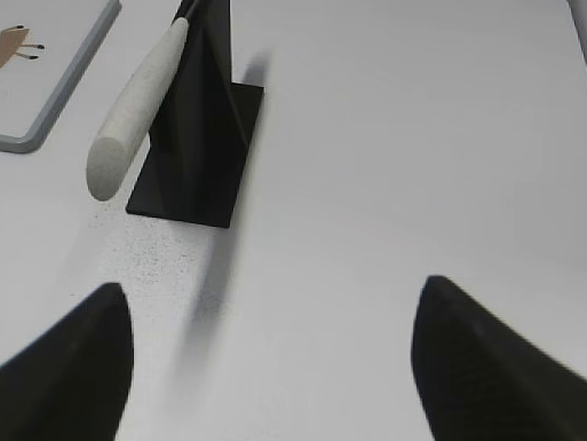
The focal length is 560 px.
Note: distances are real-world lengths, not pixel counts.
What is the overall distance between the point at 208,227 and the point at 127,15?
0.908ft

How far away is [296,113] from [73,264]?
225 millimetres

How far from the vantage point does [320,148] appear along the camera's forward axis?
1.542 ft

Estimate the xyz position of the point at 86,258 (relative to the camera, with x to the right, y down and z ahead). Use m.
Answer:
(-0.145, 0.026, 0.392)

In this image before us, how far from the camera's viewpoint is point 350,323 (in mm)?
377

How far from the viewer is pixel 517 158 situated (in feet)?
1.567

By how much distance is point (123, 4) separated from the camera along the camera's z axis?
22.52 inches

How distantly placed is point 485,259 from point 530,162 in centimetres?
11.5

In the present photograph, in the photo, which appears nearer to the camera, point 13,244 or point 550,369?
point 550,369

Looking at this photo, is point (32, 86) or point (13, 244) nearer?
point (13, 244)

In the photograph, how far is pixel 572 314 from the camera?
1.291 feet

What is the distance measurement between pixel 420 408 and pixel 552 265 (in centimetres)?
15.4

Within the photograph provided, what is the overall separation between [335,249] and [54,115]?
0.869 feet

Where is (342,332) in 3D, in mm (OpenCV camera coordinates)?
(32, 74, 372)

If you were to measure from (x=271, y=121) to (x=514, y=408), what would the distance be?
1.389 feet

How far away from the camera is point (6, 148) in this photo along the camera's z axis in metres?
0.442

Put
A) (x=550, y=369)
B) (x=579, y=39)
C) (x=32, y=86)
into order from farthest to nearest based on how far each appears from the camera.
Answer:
(x=579, y=39) → (x=32, y=86) → (x=550, y=369)

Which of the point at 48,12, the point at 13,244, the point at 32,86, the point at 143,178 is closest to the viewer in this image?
the point at 13,244

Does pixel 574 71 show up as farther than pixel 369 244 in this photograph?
Yes

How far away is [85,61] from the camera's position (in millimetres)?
513

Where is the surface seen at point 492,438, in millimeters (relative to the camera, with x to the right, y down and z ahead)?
(30, 33, 87)

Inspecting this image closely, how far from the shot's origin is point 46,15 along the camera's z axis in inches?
21.41

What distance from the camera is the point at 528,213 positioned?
44.3 cm
